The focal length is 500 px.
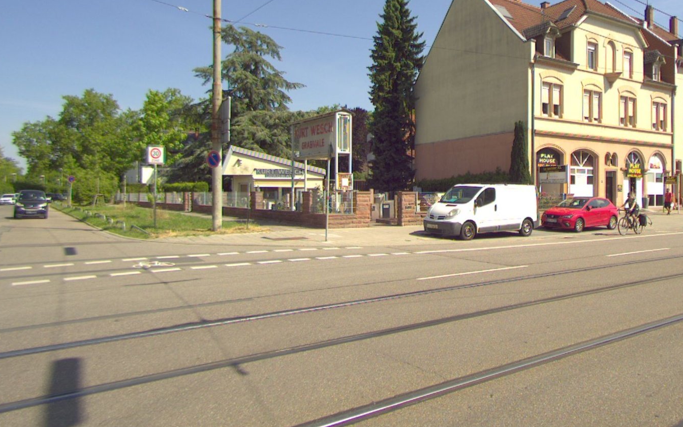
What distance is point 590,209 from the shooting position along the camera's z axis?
2097cm

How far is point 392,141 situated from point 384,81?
15.4 ft

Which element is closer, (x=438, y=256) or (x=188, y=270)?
(x=188, y=270)

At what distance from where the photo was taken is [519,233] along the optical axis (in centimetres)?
1844

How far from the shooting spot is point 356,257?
11141 millimetres

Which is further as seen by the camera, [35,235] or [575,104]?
[575,104]

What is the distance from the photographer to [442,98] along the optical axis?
3629 centimetres

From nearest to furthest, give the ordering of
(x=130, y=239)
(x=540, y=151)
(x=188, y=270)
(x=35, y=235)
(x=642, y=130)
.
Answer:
1. (x=188, y=270)
2. (x=130, y=239)
3. (x=35, y=235)
4. (x=540, y=151)
5. (x=642, y=130)

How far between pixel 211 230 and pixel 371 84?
24.7 metres

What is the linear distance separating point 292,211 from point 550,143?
58.4 ft

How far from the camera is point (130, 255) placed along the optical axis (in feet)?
38.6

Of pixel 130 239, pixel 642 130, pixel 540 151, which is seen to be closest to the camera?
pixel 130 239

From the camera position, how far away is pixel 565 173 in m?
30.9

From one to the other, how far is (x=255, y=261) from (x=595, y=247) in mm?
8703

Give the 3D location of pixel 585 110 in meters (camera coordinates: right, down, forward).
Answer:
(16.45, -6.69, 31.81)

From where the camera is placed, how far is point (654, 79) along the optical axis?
34460mm

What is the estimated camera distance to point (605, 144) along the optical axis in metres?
32.6

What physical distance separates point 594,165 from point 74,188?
1991 inches

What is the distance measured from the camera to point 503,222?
18206 millimetres

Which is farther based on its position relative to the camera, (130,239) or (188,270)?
(130,239)

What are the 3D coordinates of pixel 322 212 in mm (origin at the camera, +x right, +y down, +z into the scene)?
(-707, -33, 19649)

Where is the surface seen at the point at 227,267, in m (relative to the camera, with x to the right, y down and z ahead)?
(-2.13, 0.98, 9.95)

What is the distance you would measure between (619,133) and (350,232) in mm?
25721
